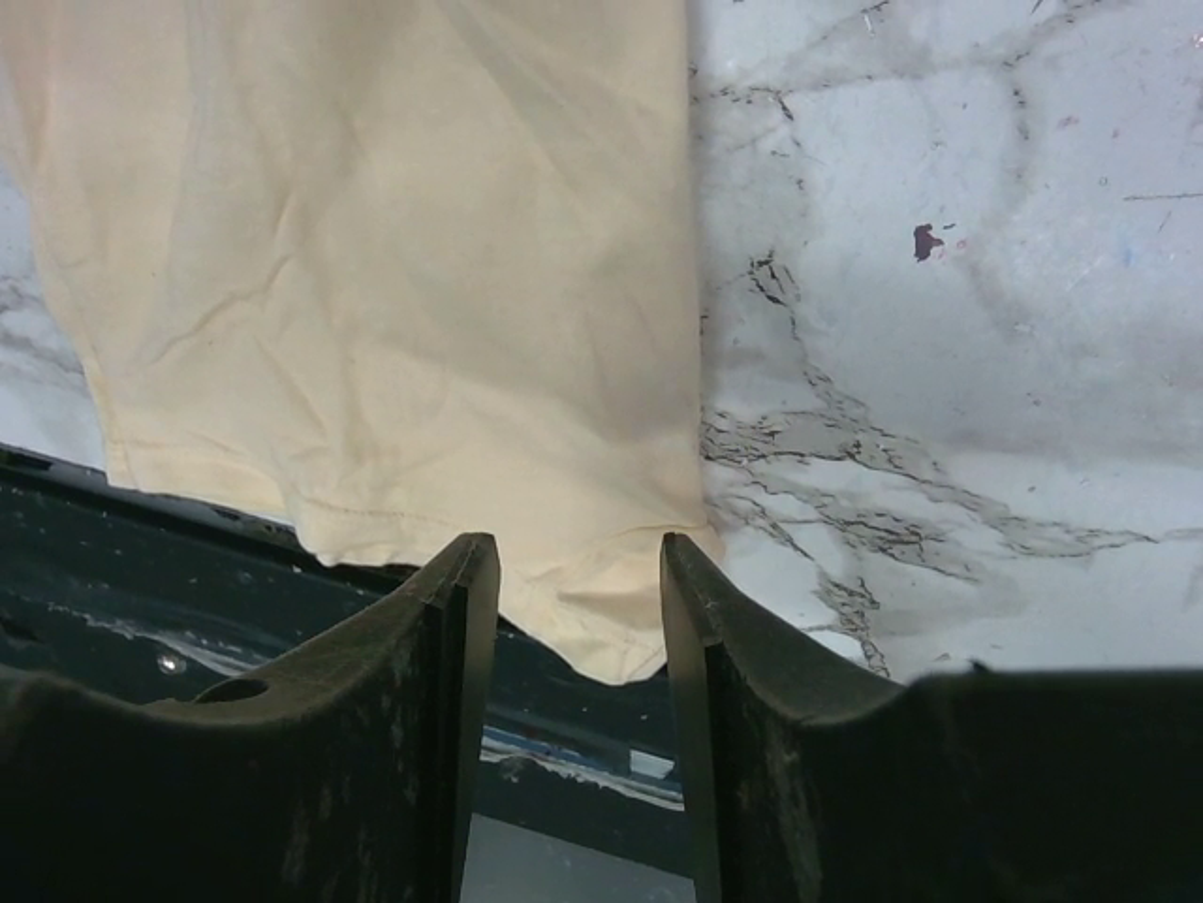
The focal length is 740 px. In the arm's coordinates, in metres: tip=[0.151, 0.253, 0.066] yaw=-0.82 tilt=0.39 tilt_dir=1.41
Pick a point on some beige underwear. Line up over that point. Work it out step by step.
Beige underwear: at (365, 245)
Spot straight below the gripper: (625, 445)
Error right in the picture ≈ -0.069 m
Error up in the picture ≈ 0.044 m
Picture right, in the arm's axes = (cos(yaw), sin(yaw)) = (cos(-0.82), sin(-0.82)) = (0.682, -0.731)
Picture up, in the arm's axes = (-sin(yaw), cos(yaw)) = (0.731, 0.682)
Move = error right × picture right + error up × picture up = -0.069 × (0.682, -0.731) + 0.044 × (0.731, 0.682) = (-0.015, 0.080) m
Goal = tip + move = (0.151, 0.253) + (-0.015, 0.080) = (0.136, 0.333) m
Distance to move = √((-0.015)² + 0.080²) = 0.081 m
Lined up already (within 0.02 m)? 0.081 ≥ 0.02, so no
